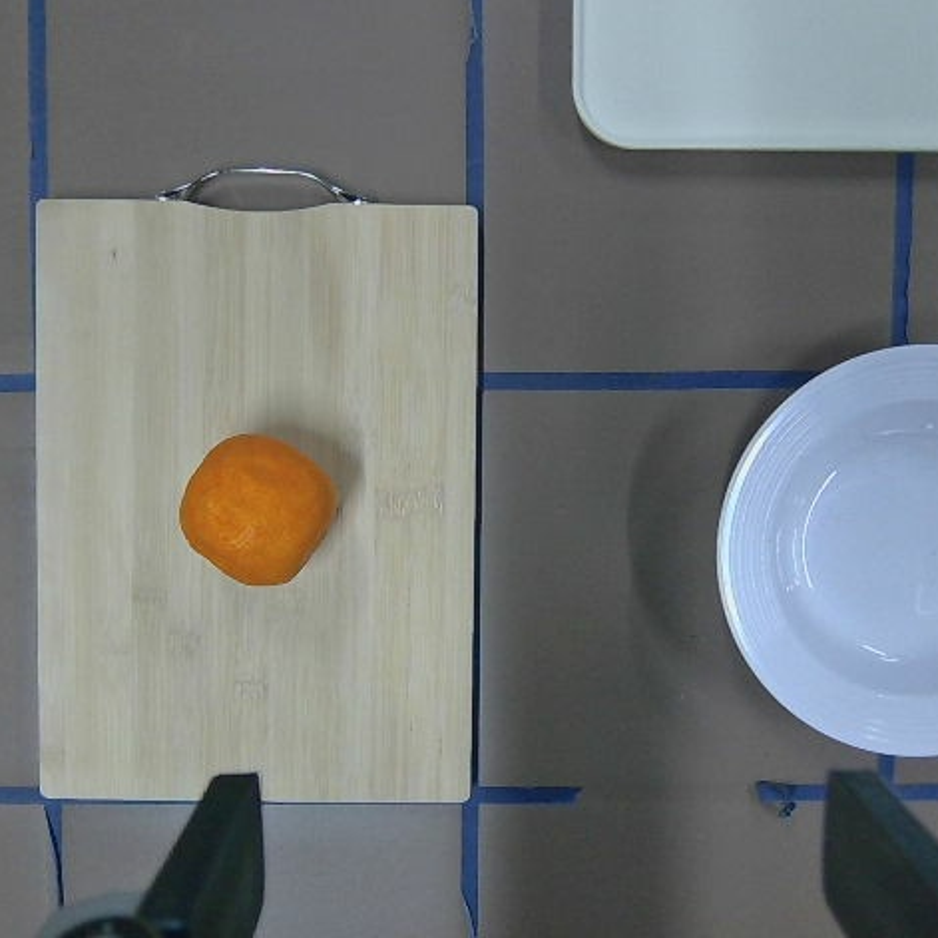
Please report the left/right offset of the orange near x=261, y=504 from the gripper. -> Left: 111 millimetres
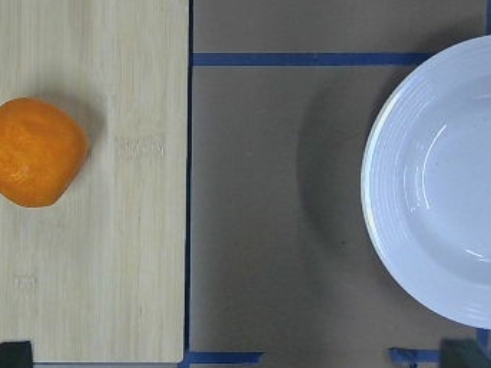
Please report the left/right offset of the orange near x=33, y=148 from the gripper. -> Left: 111 millimetres
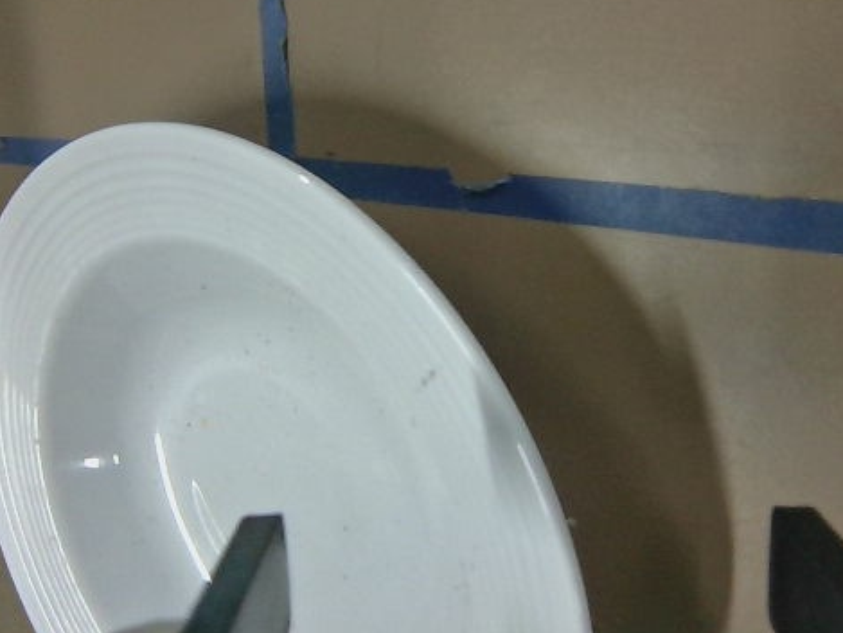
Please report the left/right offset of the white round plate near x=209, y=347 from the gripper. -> Left: 86 millimetres
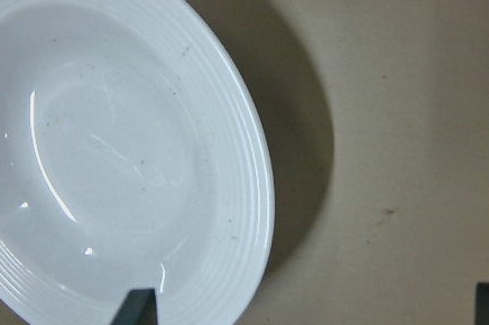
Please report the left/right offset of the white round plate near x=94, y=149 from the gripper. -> Left: 113 millimetres
